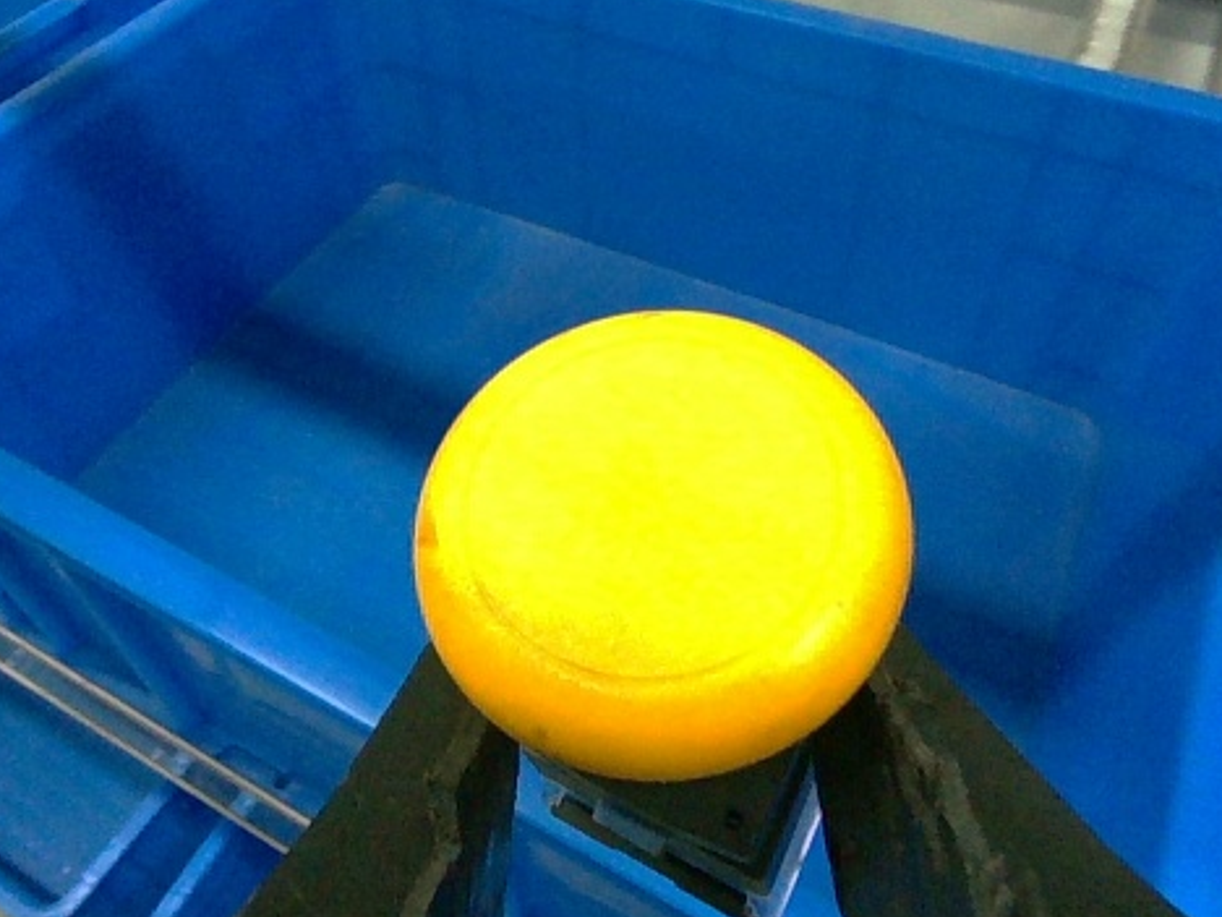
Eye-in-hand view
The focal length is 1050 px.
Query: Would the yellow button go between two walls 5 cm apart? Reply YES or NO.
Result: YES
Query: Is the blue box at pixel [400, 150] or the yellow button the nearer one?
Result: The yellow button
